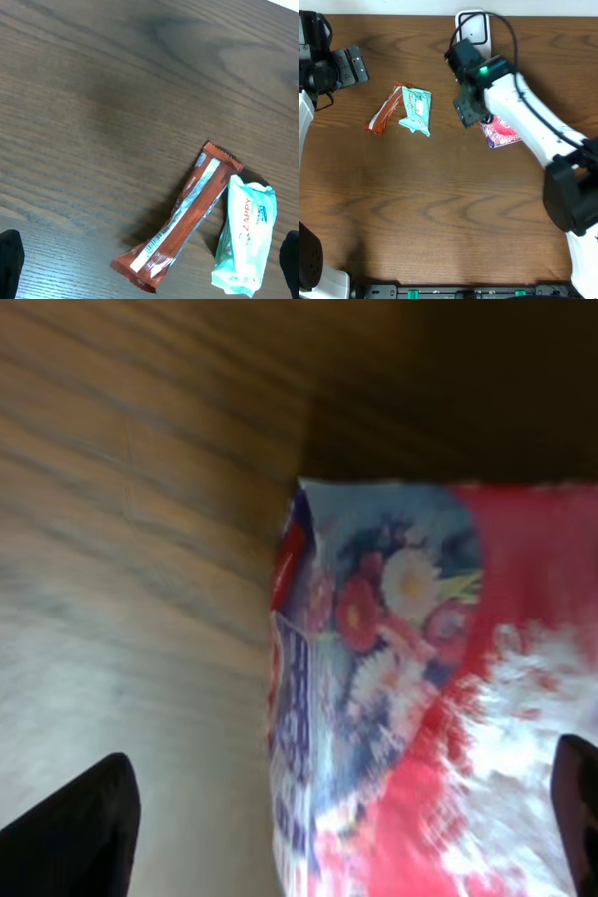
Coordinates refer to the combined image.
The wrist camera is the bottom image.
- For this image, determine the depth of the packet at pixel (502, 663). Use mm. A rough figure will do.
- ~124mm
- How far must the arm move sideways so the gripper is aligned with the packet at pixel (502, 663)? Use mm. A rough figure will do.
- Right: 39mm
